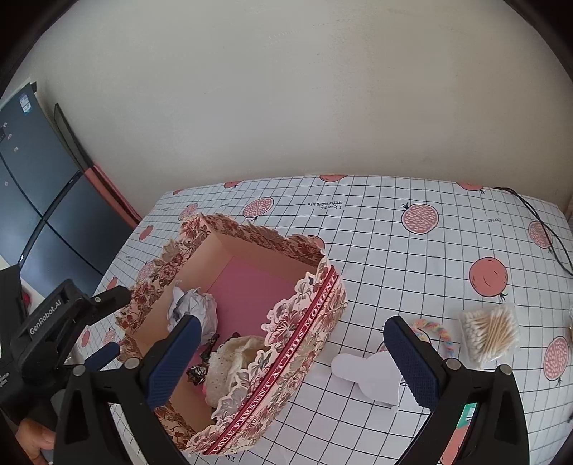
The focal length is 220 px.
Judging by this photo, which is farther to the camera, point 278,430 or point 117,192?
point 117,192

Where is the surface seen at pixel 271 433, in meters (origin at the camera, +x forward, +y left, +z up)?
(0.194, 0.024, -0.222)

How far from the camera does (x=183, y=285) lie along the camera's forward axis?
0.320 m

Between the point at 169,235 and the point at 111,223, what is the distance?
2.936 feet

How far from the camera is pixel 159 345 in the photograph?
0.244ft

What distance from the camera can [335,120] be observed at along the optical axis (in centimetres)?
39.8

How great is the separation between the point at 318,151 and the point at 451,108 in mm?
322

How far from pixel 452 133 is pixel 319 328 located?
1.412 feet

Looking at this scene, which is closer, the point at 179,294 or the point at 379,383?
the point at 379,383

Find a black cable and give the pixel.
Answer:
(540, 221)

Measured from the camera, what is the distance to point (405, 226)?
0.310 m

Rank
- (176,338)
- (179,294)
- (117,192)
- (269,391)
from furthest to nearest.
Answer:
(117,192)
(179,294)
(269,391)
(176,338)

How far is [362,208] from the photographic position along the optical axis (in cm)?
36.4

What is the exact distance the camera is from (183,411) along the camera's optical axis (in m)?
0.179

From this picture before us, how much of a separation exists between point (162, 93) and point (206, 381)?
2.377 ft

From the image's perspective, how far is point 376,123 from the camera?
36.5 centimetres

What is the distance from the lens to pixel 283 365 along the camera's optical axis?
6.94 inches

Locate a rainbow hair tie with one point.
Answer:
[435,329]

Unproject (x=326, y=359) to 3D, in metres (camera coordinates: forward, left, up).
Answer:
(0.236, -0.043, -0.132)

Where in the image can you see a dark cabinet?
(32,186)
